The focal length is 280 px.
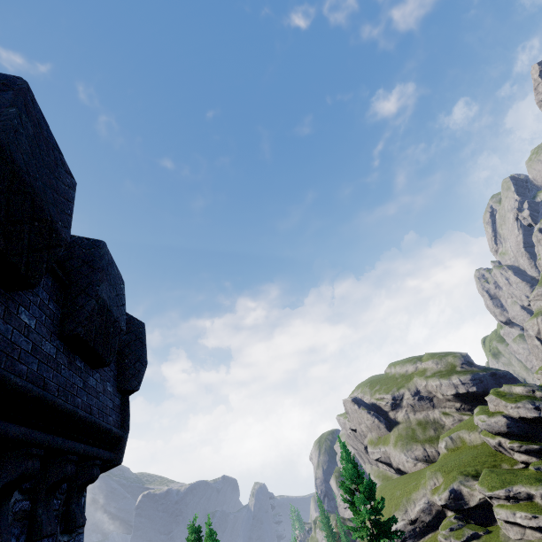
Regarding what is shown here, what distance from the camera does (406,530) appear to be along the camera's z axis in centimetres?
4658

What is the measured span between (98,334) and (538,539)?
54.0 meters

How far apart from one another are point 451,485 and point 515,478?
10315mm

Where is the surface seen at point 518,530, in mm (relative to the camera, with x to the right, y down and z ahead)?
(30504, 32146, 34353)

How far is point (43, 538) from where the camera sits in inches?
138

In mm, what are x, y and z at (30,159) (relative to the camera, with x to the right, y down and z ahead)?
(-2392, -1096, 2839)

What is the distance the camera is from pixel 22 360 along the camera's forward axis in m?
3.04

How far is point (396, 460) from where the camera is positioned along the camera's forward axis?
213 ft

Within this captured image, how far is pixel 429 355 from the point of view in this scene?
79392 mm

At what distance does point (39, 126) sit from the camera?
3168 millimetres

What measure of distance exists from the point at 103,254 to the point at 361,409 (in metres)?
86.6

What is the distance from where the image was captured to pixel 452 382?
6504 cm

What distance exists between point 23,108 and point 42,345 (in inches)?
104

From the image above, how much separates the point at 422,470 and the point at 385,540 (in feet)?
134

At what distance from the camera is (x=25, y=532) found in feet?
11.0

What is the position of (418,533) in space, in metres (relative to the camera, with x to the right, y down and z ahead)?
(24.18, 43.22, 45.71)

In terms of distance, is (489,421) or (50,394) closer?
(50,394)

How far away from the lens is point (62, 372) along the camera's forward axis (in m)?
3.85

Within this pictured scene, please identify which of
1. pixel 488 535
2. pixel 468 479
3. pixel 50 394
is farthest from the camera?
pixel 468 479

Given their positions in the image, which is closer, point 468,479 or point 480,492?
point 480,492

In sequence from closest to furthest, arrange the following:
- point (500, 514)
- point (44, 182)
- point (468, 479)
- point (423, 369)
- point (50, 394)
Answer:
point (44, 182) → point (50, 394) → point (500, 514) → point (468, 479) → point (423, 369)

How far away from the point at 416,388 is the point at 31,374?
278 feet

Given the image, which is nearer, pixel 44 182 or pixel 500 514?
pixel 44 182
